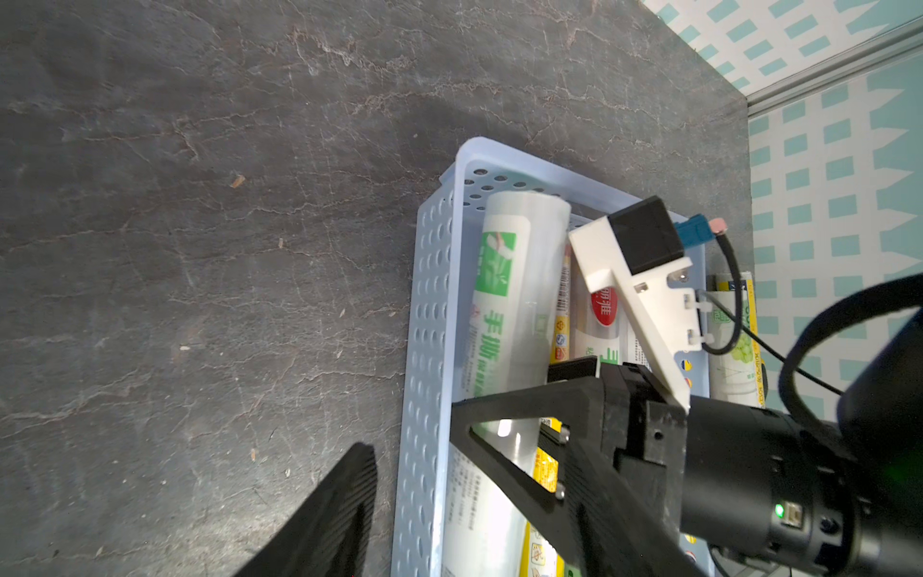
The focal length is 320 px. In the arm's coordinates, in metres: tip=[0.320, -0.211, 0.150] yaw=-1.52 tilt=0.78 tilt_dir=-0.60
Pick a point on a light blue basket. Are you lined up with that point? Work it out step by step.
Light blue basket: at (492, 167)
Where the gripper would land, going straight down: (356, 387)
Gap right in the picture ≈ 0.052 m
Gap up in the picture ≈ 0.121 m
Picture right, in the arm's axes = (cos(yaw), sin(yaw)) = (cos(-1.52), sin(-1.52)) = (0.051, -0.999)
Picture up, in the arm's axes = (-sin(yaw), cos(yaw)) = (0.999, 0.051)
Move = gap right · picture right + gap up · picture up = 0.052 · (0.051, -0.999) + 0.121 · (0.999, 0.051) = (0.124, -0.046) m
New position = tip + move = (0.320, -0.211) + (0.124, -0.046) = (0.444, -0.257) m
Distance to move = √(0.124² + (-0.046)²) = 0.132 m
Lined up (within 0.02 m)? 0.132 ≥ 0.02, so no
